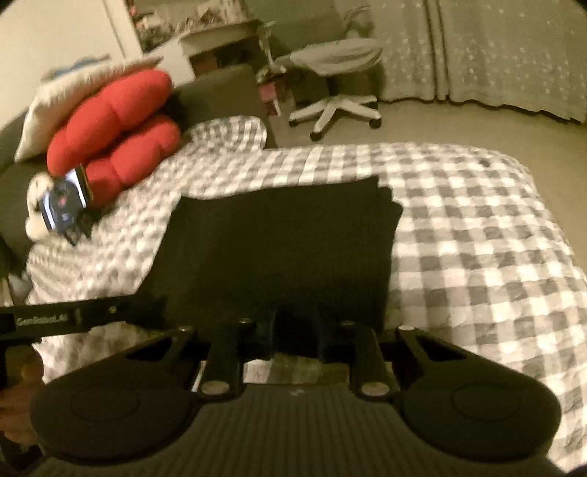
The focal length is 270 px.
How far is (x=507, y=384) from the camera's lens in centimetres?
4.7

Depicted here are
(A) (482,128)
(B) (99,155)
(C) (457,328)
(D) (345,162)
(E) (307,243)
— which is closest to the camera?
(C) (457,328)

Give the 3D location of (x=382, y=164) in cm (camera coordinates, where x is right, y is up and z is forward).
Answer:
(10.4, 9.5, 30.4)

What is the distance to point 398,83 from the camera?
1417 mm

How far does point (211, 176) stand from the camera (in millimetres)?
403

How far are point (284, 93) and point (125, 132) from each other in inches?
59.88

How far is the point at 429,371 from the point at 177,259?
0.245 metres

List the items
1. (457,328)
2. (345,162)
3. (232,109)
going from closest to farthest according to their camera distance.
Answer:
(457,328)
(345,162)
(232,109)

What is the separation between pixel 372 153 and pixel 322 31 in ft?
4.597

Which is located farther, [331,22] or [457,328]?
[331,22]

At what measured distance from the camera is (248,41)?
1.478 m

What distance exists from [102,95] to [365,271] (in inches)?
24.04

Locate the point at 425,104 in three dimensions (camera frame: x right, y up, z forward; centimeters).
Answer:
(83.3, 89.0, 142.4)

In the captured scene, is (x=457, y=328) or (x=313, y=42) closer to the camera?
(x=457, y=328)

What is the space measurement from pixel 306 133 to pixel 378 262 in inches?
54.33

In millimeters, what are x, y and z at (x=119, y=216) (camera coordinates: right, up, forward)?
(-302, 47, 401)

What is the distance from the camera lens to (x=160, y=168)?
0.502 m

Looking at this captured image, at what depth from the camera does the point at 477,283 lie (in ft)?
0.552

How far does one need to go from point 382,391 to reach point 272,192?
0.229m

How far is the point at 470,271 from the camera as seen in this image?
6.96 inches

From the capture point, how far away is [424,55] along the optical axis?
120.7 cm

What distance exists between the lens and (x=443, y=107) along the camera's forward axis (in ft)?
4.454

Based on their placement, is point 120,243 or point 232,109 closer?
point 120,243
